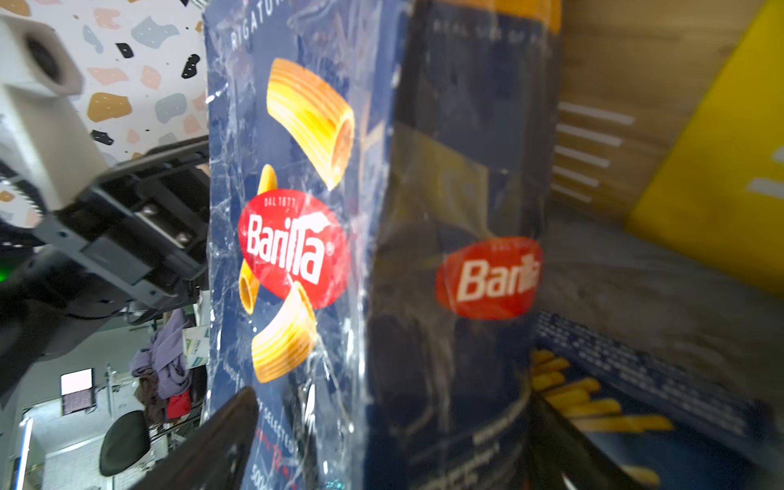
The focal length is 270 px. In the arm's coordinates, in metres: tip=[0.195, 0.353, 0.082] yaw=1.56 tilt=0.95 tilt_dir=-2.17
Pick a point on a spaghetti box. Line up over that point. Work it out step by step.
Spaghetti box: pixel (682, 434)
Where the gripper would land: (382, 399)
Gap right in the picture ≈ 0.069 m
Gap up in the picture ≈ 0.006 m, after correcting for the viewing angle (in raw pixels, the point is below the landing spot)
Picture right, in the arm's axes = (cos(yaw), sin(yaw)) = (cos(1.56), sin(1.56)) = (0.011, 1.000)
Picture up, in the arm's axes = (-sin(yaw), cos(yaw)) = (-1.000, 0.011)
Move = gap right × picture right + gap up × picture up = 0.069 × (0.011, 1.000) + 0.006 × (-1.000, 0.011) = (-0.005, 0.069) m
Target = tip + move = (0.195, 0.353) + (-0.005, 0.069) = (0.190, 0.422) m
Length of the move = √((-0.005)² + 0.069²) = 0.069 m
Already lined up (within 0.02 m)? 0.069 ≥ 0.02, so no
